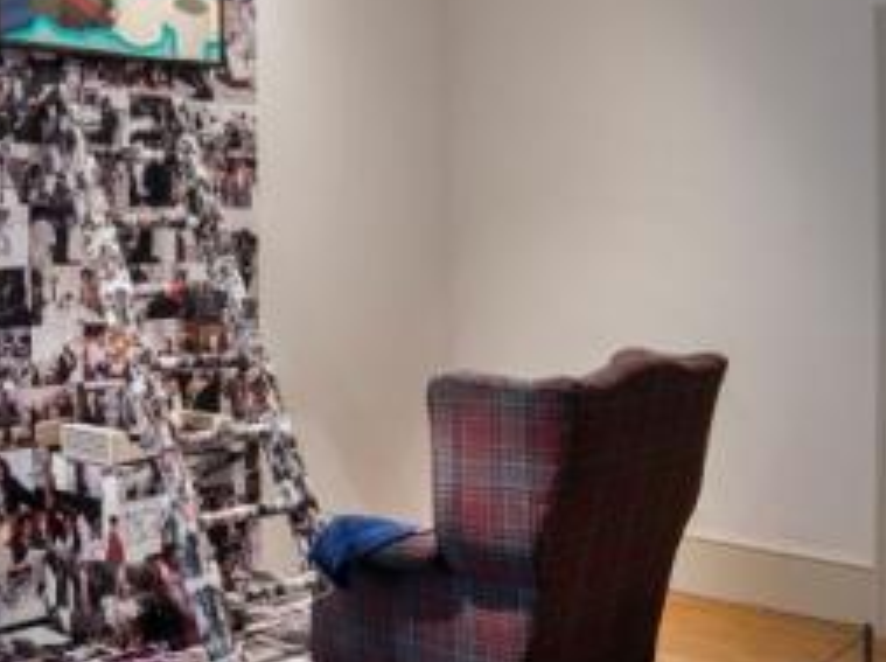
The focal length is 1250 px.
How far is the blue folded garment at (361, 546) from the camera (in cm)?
277.3
